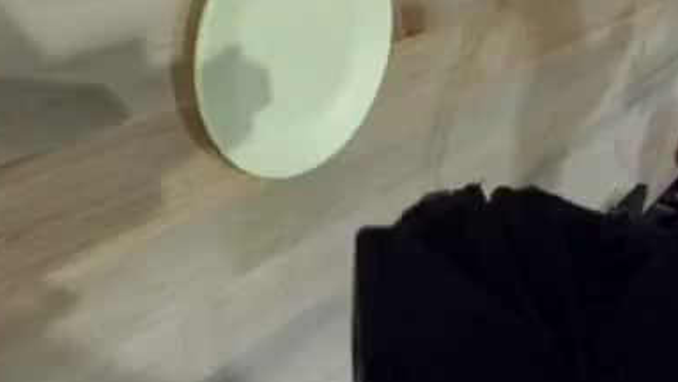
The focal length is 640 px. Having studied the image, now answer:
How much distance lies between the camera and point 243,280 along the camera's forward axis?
1.009 feet

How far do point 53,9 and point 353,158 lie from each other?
0.18 metres

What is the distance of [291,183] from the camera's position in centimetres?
31.0

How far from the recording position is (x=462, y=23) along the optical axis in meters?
0.38

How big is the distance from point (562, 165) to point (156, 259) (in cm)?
42.3

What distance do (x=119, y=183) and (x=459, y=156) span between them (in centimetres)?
25.1

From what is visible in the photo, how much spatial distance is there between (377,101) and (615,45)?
34.6cm

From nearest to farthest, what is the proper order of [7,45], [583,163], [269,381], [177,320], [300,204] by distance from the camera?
[7,45] < [177,320] < [300,204] < [269,381] < [583,163]

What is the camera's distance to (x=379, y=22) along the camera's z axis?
0.997 feet

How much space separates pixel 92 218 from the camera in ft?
0.77

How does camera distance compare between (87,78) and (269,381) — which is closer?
(87,78)

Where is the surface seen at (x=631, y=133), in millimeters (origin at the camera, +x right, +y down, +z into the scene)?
(326, -64, 716)

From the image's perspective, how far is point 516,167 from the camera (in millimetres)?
506

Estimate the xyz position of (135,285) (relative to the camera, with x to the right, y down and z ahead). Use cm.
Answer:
(-8.1, 3.7, 25.9)

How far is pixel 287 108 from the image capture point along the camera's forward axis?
28.5cm

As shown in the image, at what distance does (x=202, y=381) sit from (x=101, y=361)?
62 mm

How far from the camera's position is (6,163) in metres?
0.20

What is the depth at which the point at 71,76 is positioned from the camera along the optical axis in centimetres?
20.8

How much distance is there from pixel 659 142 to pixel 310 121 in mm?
680

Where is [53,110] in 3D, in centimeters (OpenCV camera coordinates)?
(-9.2, -2.6, 20.8)

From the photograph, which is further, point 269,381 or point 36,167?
point 269,381

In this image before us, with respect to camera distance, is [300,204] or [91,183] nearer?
[91,183]

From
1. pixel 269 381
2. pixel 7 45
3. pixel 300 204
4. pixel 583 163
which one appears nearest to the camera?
pixel 7 45
